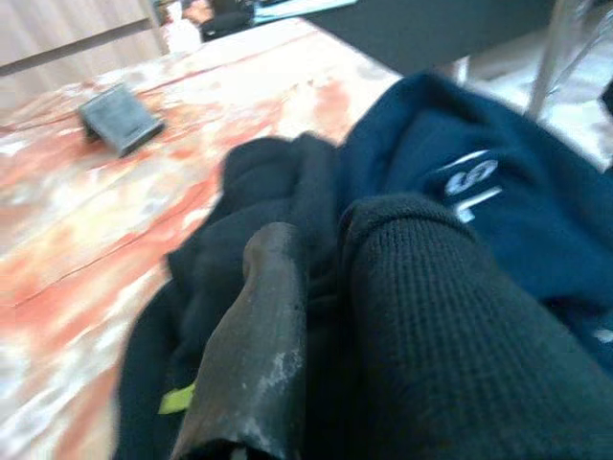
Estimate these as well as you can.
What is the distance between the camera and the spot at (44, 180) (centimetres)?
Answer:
34.8 centimetres
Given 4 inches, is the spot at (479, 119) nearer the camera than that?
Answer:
no
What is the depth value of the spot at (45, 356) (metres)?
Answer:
0.198 metres
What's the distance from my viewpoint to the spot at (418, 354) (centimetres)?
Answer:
6.5 centimetres
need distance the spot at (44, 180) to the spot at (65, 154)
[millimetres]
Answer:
46 millimetres
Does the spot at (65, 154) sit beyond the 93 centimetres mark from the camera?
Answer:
no
